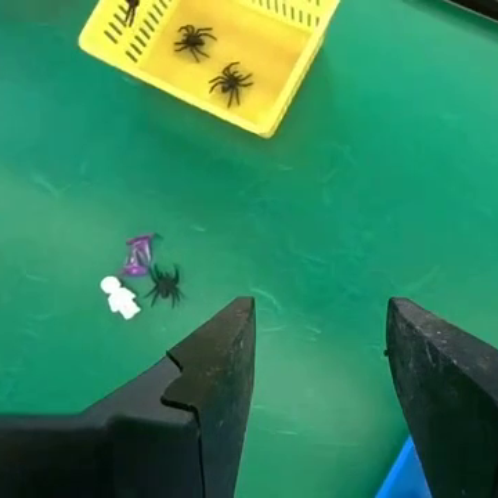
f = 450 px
right or left: where does the small white trinket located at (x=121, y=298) have to go to get to the black spider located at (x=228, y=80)? Right
If you start at the black spider and move toward the small white trinket in the picture, do you go down or up? Down
